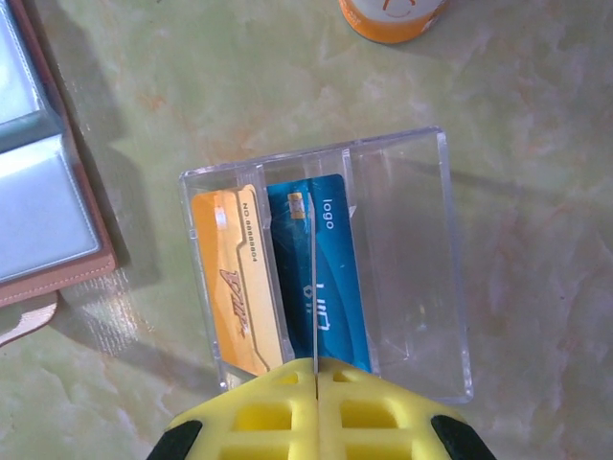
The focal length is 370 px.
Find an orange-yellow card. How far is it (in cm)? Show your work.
Location: (226, 220)
Edge pixels: (221, 190), (252, 372)
Size in pixels = sqrt((252 - 221)^2 + (372 - 190)^2) = 185 px
Real size: about 8.6 cm
Distance = focal length * real size / size in pixels = 370 * 8.6 / 185 = 17.2 cm
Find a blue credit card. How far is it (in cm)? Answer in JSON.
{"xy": [341, 331], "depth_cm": 15.1}
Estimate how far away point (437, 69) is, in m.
0.18
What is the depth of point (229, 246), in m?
0.17
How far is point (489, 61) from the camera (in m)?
0.18
